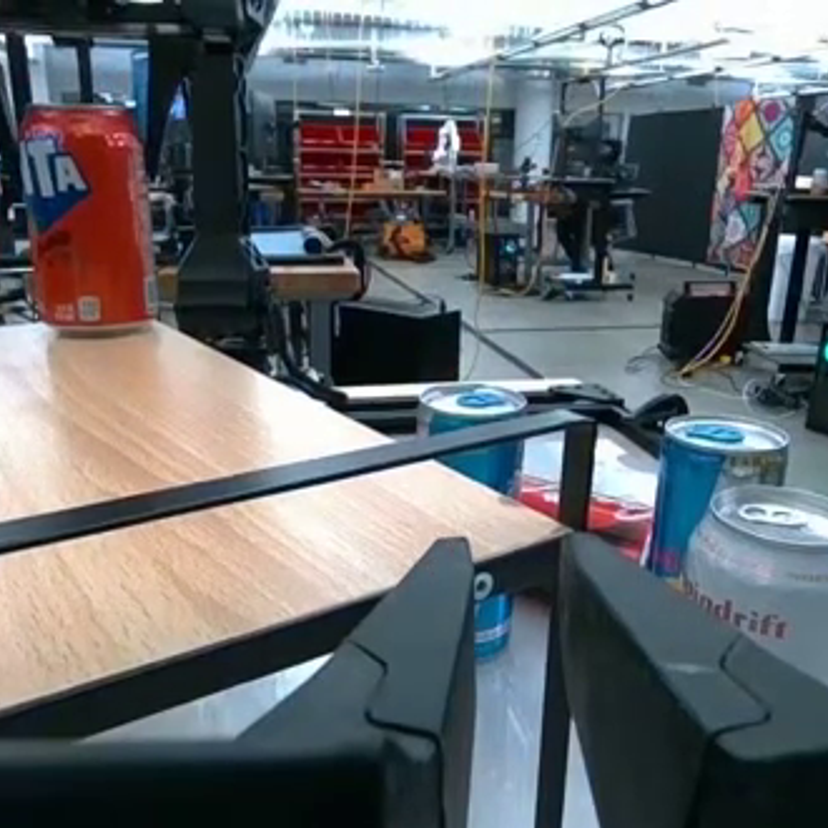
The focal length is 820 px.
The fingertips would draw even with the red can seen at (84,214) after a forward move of 15 inches.
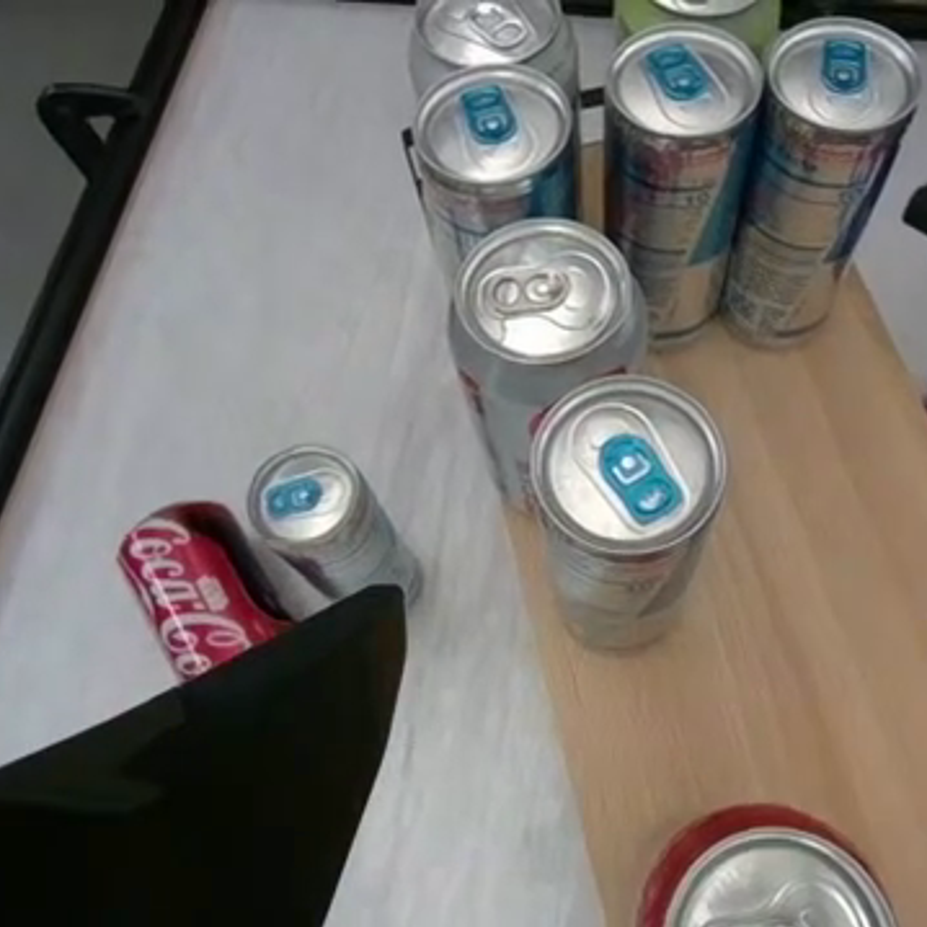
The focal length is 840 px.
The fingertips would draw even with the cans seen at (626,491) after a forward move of 4 inches.
